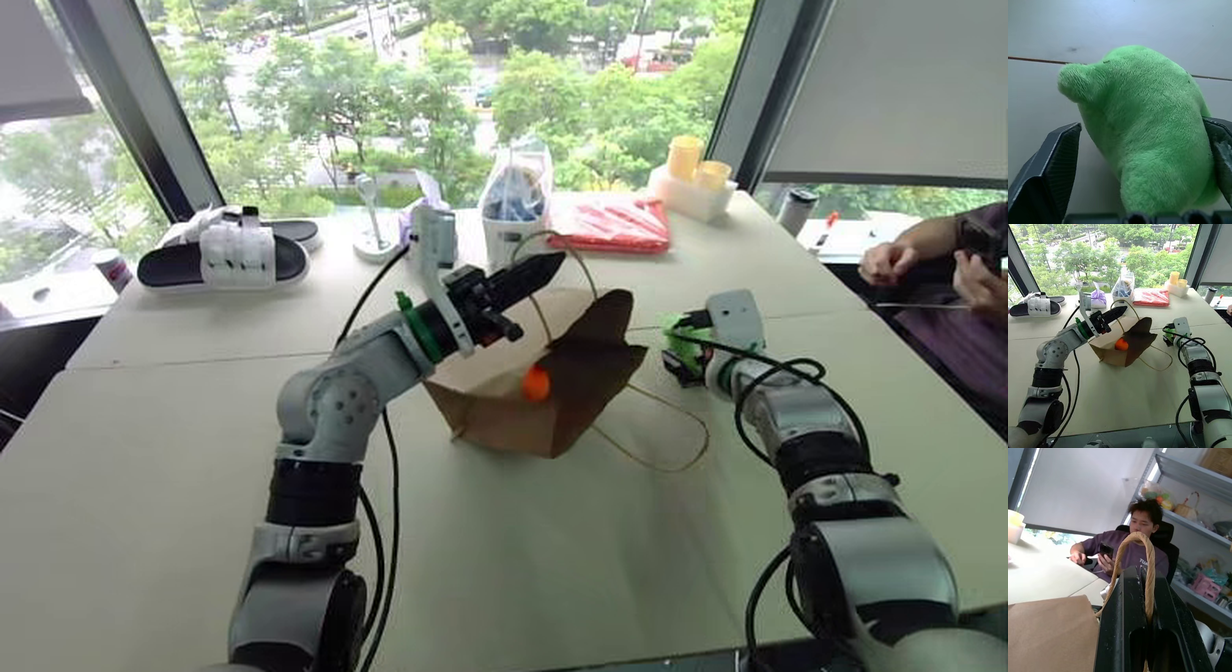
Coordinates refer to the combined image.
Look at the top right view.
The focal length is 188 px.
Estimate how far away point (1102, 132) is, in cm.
9.5
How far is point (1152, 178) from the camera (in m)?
0.067
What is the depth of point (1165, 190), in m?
0.067
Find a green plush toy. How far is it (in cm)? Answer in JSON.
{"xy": [1154, 133], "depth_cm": 7.7}
